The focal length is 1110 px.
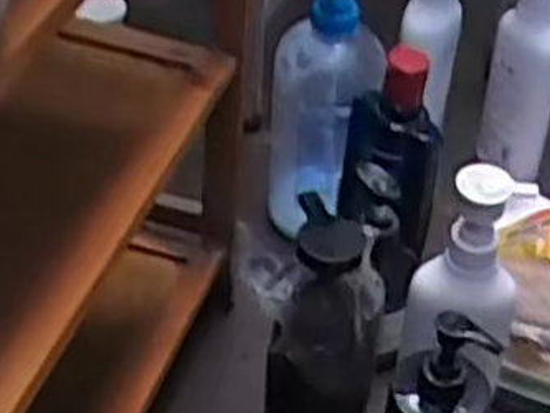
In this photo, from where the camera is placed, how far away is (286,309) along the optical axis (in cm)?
58.8

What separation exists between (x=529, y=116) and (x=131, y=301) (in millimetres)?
407

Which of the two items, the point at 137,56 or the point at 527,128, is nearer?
the point at 137,56

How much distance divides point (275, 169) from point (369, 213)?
15.3 cm

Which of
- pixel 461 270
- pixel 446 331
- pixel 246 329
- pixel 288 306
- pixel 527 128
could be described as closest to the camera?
pixel 288 306

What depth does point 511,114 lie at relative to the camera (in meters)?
0.993

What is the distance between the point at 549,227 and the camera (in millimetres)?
897

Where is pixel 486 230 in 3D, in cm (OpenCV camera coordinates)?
(13.2, 1.5, 68.8)

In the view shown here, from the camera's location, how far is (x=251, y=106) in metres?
1.030

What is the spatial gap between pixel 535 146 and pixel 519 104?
0.197ft

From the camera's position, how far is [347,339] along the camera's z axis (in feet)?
2.042

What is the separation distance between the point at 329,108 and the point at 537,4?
0.202 meters

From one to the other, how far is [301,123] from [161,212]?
13.7 cm

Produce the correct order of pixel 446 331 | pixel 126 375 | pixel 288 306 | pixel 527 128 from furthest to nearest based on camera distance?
pixel 527 128, pixel 126 375, pixel 446 331, pixel 288 306

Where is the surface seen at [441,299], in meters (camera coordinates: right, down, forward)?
(0.110, 0.061, 0.724)

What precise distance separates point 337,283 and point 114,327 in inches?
10.58

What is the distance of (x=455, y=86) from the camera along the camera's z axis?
107.7cm

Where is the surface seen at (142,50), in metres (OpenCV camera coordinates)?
(-0.084, -0.099, 0.716)

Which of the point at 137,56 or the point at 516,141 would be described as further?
the point at 516,141

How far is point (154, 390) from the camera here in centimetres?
79.6

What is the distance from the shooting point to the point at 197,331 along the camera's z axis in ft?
2.814

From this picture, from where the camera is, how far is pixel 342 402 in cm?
67.5
